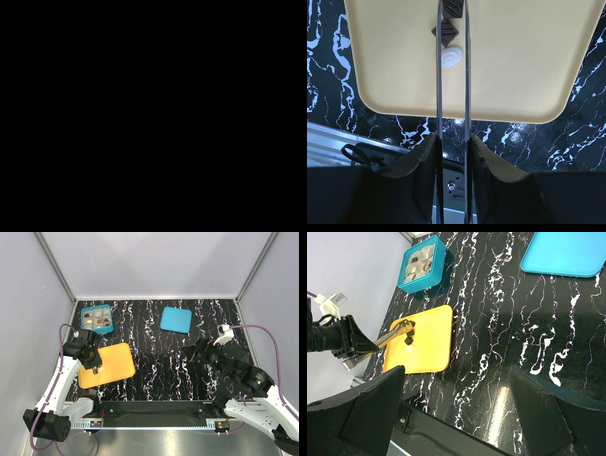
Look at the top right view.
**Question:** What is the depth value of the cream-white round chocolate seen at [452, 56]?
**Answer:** 24.0 cm

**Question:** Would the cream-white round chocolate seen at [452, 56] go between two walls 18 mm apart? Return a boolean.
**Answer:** False

